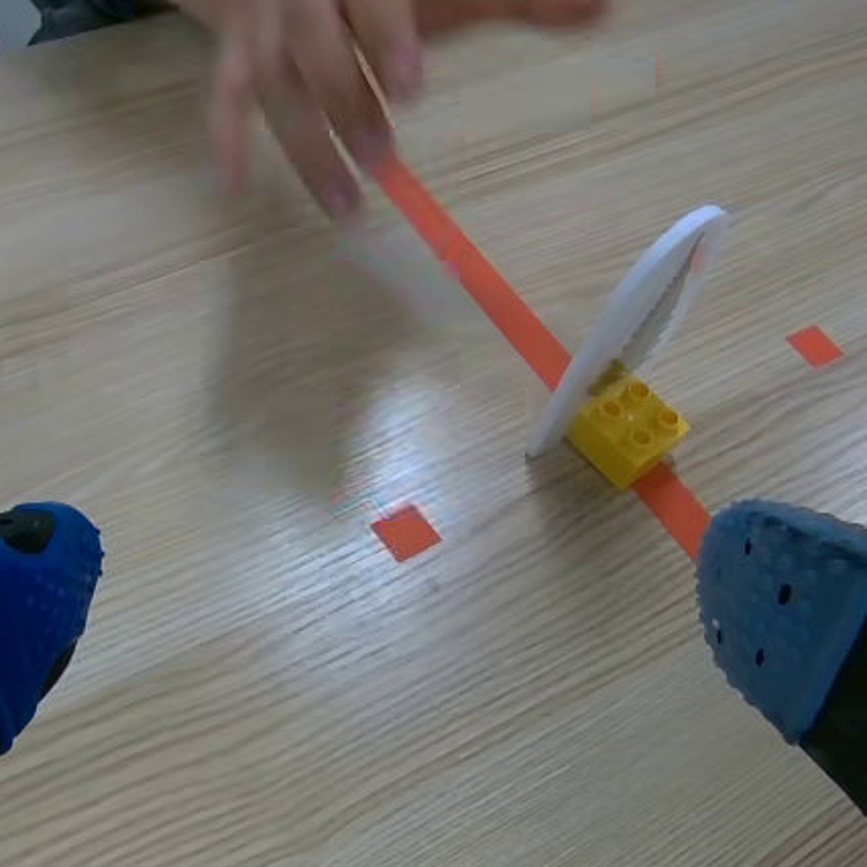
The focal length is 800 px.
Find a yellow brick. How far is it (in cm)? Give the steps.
Location: (625, 428)
Endpoints: (593, 462), (657, 397)
Span in the image = sqrt((657 - 593)^2 + (462 - 397)^2) = 91 px
Physical span: about 3.5 cm
Distance = focal length * physical span / span in the image = 800 * 3.5 / 91 = 30.8 cm
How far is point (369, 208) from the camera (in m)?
0.40
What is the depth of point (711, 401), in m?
0.34
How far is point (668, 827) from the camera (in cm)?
25.4
